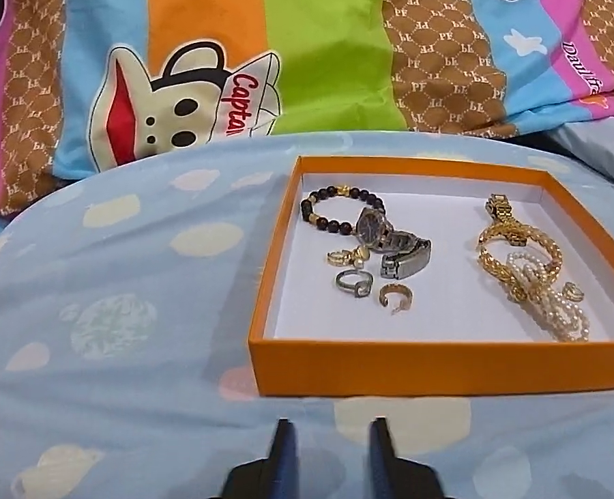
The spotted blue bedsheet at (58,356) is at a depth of 19 centimeters.
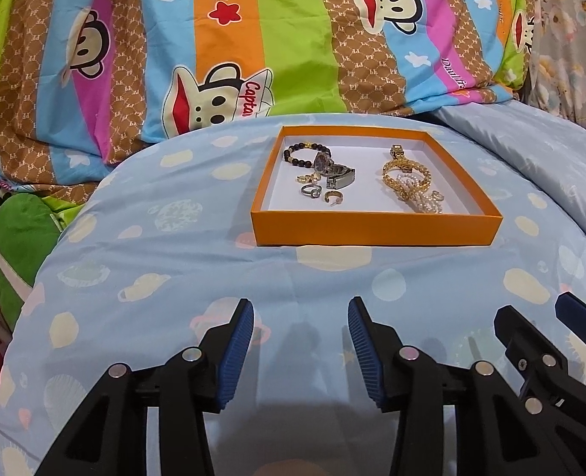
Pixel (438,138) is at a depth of 39 centimeters.
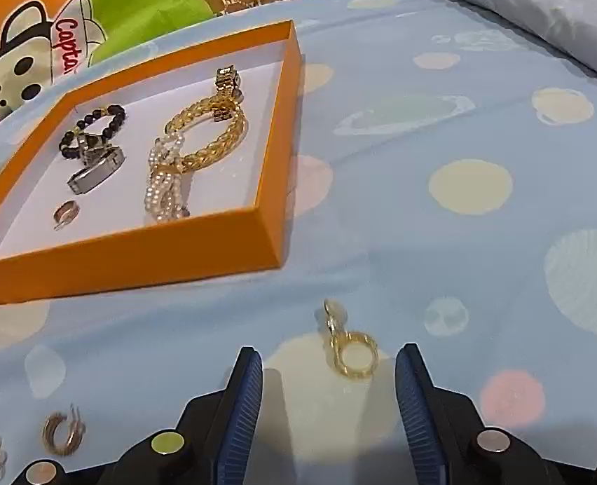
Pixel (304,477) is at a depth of 11 centimeters.
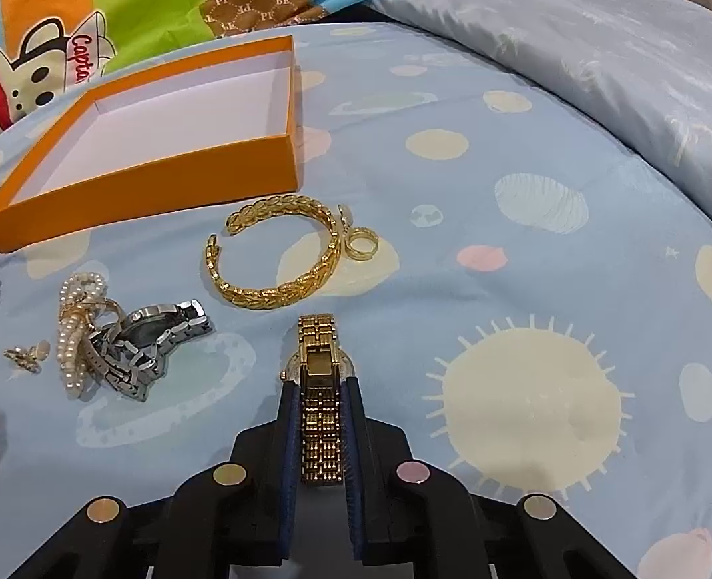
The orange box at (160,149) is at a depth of 26 centimeters.
